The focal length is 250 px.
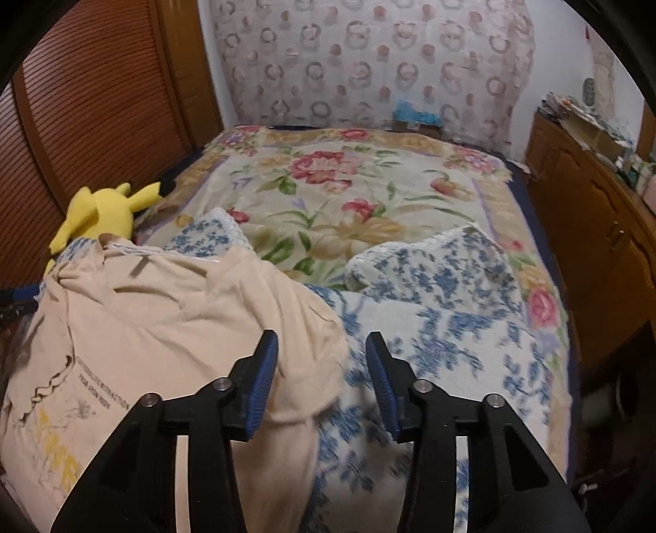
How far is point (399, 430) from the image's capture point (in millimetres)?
62

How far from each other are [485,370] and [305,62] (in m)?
1.948

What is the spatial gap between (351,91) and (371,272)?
1.560 m

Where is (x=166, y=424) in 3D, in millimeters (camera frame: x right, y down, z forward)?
(-48, 48, 58)

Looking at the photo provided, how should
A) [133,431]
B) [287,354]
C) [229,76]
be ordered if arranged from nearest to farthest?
[133,431]
[287,354]
[229,76]

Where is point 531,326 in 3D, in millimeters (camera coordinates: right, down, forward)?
(454, 118, 395)

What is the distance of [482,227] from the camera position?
60.0 cm

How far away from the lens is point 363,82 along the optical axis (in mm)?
1349

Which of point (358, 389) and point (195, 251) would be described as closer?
point (358, 389)

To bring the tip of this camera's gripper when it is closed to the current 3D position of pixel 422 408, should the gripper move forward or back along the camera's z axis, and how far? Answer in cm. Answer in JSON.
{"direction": "back", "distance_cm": 6.2}

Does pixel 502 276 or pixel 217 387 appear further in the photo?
pixel 502 276

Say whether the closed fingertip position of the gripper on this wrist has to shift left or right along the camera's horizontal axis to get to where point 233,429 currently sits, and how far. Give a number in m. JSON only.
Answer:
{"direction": "left", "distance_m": 0.027}

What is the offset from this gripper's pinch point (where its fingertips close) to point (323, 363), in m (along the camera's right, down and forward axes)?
(0.001, 0.015, 0.007)

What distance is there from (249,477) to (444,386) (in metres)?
0.124

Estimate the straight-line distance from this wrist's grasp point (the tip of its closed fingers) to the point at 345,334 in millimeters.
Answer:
24

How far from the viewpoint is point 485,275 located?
0.462 metres

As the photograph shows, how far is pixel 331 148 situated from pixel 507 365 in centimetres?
102.3

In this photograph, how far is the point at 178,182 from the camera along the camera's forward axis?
32.43 inches

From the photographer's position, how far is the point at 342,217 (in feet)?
2.135

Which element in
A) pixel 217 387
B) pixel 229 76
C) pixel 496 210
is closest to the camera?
pixel 217 387

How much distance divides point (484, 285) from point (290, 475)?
1.663 feet

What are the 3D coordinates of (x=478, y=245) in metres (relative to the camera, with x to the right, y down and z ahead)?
(0.371, -0.062, 0.511)

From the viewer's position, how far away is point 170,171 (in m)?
0.909

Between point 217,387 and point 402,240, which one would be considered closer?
point 217,387

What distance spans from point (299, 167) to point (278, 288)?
0.803 m

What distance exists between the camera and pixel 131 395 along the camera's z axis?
0.439 ft

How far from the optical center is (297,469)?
0.104m
